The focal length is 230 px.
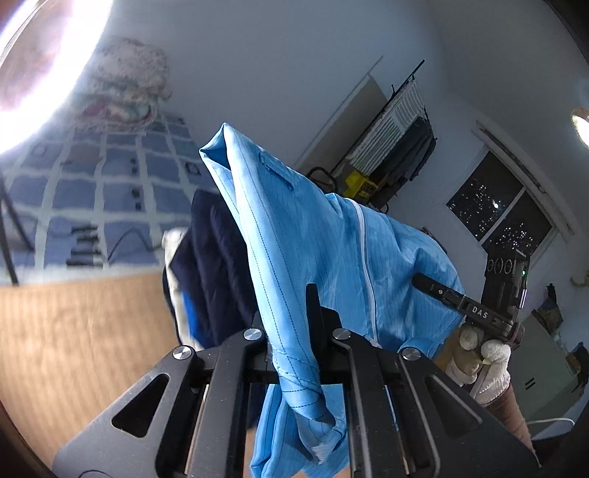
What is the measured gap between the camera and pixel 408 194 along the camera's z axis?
329.6cm

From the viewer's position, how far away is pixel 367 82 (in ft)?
5.947

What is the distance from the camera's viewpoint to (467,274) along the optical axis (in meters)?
2.744

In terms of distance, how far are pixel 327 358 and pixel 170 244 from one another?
1.030 feet

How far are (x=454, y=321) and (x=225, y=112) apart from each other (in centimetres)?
158.8

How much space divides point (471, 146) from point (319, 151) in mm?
2601

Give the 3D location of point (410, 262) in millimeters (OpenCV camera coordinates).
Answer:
(96, 23, 170)

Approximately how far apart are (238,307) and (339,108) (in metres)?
2.149

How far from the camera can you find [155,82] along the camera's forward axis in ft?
1.730

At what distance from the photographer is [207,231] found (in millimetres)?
277

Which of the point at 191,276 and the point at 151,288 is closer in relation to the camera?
the point at 191,276

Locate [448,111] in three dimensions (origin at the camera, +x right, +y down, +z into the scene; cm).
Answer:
(254.3, -202.5, 270.4)

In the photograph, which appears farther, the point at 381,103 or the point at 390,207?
the point at 390,207

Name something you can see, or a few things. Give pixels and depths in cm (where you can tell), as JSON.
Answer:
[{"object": "clothes rack", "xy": [398, 121], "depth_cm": 182.3}, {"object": "dark navy garment", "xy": [217, 268], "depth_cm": 25.8}, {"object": "large light-blue pinstriped garment", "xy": [309, 250]}]

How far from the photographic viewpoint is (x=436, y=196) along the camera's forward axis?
3.052 meters

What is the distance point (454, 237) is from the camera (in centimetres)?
291.4

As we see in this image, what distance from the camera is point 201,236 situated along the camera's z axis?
0.899ft

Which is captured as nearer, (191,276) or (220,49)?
(191,276)
